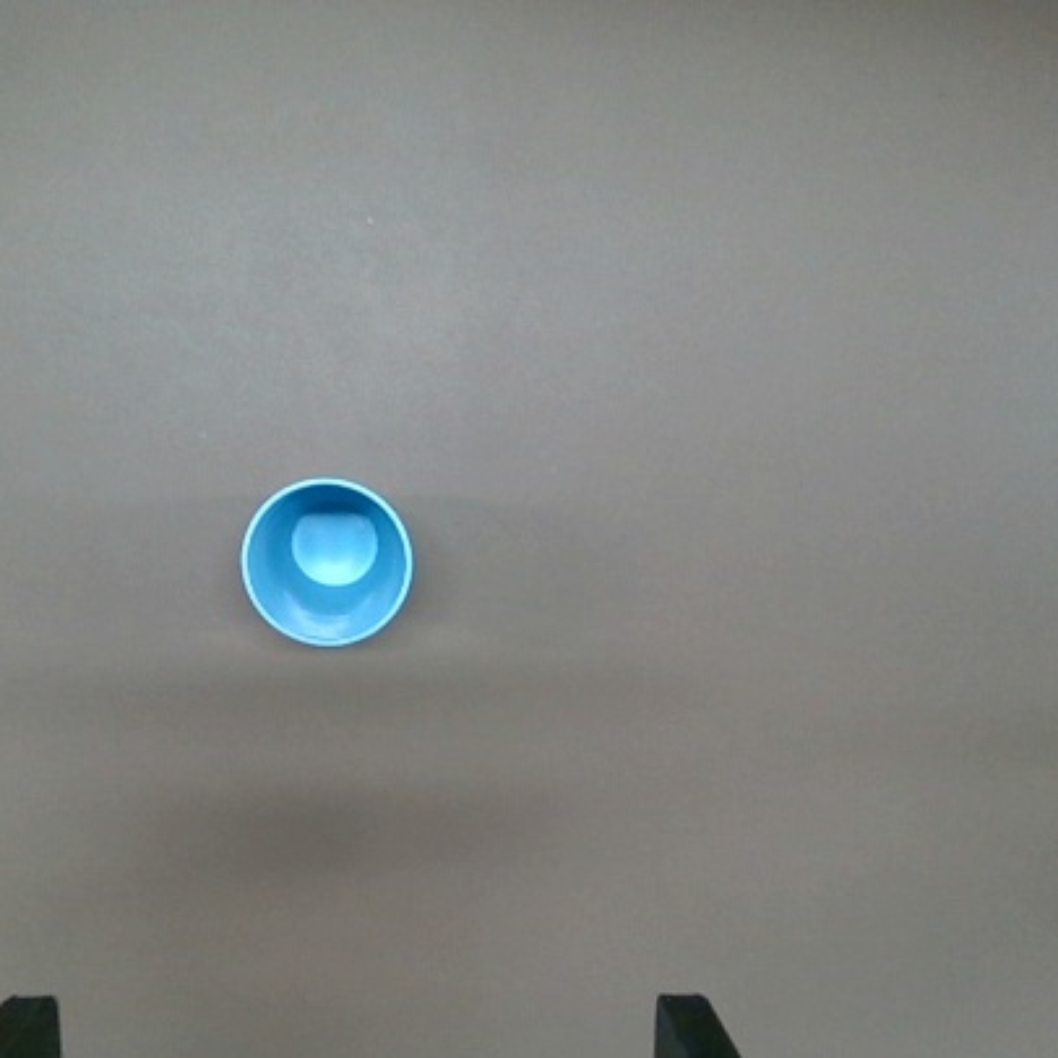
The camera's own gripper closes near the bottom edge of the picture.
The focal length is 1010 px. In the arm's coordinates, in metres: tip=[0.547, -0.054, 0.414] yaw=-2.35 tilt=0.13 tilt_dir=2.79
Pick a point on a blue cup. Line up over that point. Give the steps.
Blue cup: at (327, 548)
Spot straight below the gripper: (365, 620)
Offset right in the picture ≈ -0.021 m
Offset up in the picture ≈ 0.030 m
Picture right, in the arm's axes = (cos(yaw), sin(yaw)) = (cos(-2.35), sin(-2.35)) = (-0.703, -0.711)
Picture up, in the arm's axes = (-sin(yaw), cos(yaw)) = (0.711, -0.703)
Move = offset right · picture right + offset up · picture up = -0.021 · (-0.703, -0.711) + 0.030 · (0.711, -0.703) = (0.036, -0.006) m
New position = tip + move = (0.547, -0.054) + (0.036, -0.006) = (0.583, -0.060) m
Distance to move = √(0.036² + (-0.006)²) = 0.036 m
Lined up before moving (within 0.02 m)? 0.036 ≥ 0.02, so no
